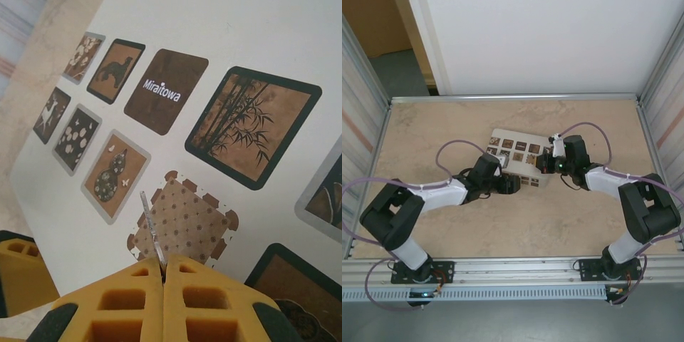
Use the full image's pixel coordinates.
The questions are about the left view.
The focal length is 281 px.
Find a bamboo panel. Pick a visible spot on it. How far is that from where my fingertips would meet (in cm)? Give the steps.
Where the fingertips would meet: at (165, 270), depth ≈ 9.4 cm
Bamboo panel: at (251, 124), depth ≈ 9.8 cm
Forward = object depth - fingertip depth = 9.8 - 9.4 = 0.4 cm
Right of the fingertips ≈ 3.0 cm
Down from the fingertips ≈ -4.9 cm
Straight-line distance = sqrt(forward^2 + right^2 + down^2) = sqrt(0.4^2 + 3.0^2 + (-4.9)^2) = 5.8 cm
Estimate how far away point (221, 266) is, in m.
0.090
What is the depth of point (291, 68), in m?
0.095
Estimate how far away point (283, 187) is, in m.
0.084
